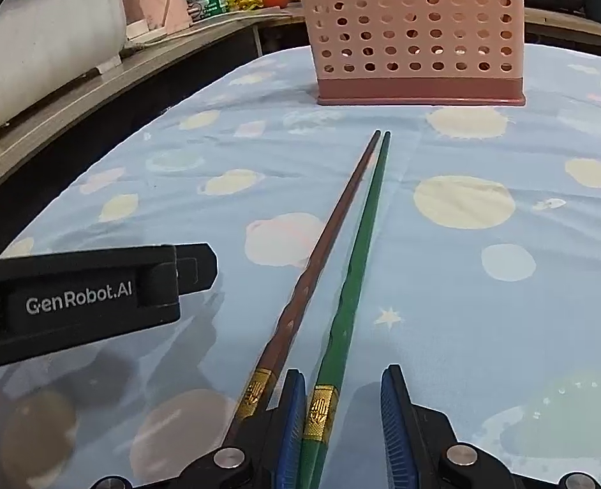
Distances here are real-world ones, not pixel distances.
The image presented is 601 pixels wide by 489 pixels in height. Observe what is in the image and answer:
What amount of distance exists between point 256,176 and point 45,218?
0.689 feet

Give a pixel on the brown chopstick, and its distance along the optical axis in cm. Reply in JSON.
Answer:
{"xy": [311, 265], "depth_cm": 17.6}

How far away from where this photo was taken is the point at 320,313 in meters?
0.154

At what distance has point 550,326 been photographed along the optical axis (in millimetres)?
124

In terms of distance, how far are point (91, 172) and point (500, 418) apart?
0.402 meters

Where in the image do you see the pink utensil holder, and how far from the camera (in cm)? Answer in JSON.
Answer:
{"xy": [413, 29], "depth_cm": 27.2}

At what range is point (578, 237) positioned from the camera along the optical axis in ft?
0.507

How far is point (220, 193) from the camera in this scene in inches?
9.89

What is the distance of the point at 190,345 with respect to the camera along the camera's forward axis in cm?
15.6

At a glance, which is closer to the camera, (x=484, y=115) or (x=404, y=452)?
(x=404, y=452)

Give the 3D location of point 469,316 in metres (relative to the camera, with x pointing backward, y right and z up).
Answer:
(-0.137, 0.063, -0.026)

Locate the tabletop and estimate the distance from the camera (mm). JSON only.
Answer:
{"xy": [563, 252], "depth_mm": 150}

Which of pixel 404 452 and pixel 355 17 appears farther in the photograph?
pixel 355 17

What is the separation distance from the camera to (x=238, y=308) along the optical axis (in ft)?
0.548

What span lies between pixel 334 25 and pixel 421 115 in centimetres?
10.7

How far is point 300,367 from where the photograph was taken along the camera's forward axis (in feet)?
0.445

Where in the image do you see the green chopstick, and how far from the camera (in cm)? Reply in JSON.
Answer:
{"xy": [349, 290], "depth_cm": 15.8}

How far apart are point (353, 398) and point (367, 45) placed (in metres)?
0.280

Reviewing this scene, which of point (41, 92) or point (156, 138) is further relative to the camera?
point (41, 92)

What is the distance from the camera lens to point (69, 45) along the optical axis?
16.60 inches

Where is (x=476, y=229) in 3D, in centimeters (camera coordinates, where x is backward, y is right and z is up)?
(-17.4, 8.3, 0.8)
